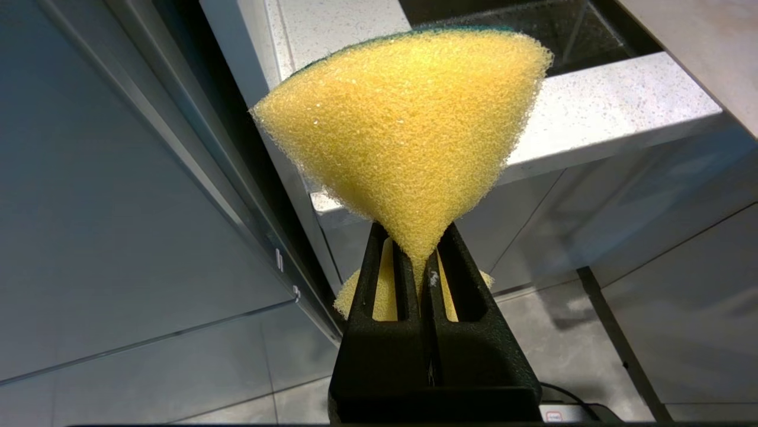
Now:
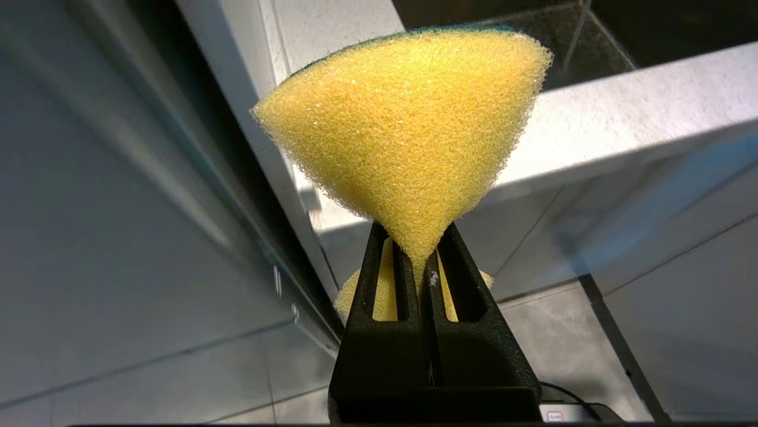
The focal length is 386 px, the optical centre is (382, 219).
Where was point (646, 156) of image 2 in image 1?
[643, 142]
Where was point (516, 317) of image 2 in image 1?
[513, 309]
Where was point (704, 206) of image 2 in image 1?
[701, 197]
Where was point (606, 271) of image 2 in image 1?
[604, 263]
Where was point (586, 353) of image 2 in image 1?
[584, 346]
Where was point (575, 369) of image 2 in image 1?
[573, 361]
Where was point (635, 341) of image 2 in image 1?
[632, 333]
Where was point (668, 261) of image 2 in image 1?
[665, 253]
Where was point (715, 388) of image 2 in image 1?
[710, 378]
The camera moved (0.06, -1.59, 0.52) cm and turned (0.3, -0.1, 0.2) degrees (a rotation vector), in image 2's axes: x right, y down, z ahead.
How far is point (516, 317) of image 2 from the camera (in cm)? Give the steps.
Same point in image 1: (513, 309)
Lens distortion: small
Without the rotation = (513, 309) rotated by (-0.3, 0.1, -0.2) degrees = (514, 311)
Parallax in y = 311 - 317 = -6 px, too small to triangulate
Depth by eye ≈ 117.3 cm
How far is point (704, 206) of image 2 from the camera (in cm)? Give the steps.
Same point in image 1: (701, 197)
Lens distortion: small
Without the rotation = (701, 197) rotated by (-0.3, 0.1, -0.2) degrees = (702, 198)
Parallax in y = 198 - 206 = -8 px, too small to triangulate
Depth by eye ≈ 69.5 cm
